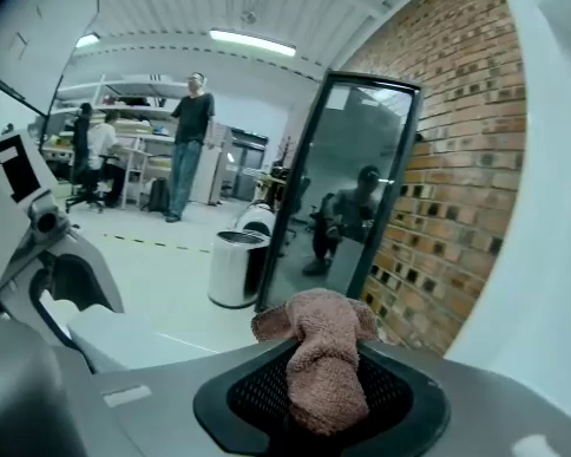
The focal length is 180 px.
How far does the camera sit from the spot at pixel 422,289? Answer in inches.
The depth of the spot at pixel 422,289 is 17.1 inches.
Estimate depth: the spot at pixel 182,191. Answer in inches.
The spot at pixel 182,191 sits 82.4 inches from the camera.
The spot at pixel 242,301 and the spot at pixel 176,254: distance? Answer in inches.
Between the spot at pixel 242,301 and the spot at pixel 176,254, the distance is 29.7 inches.
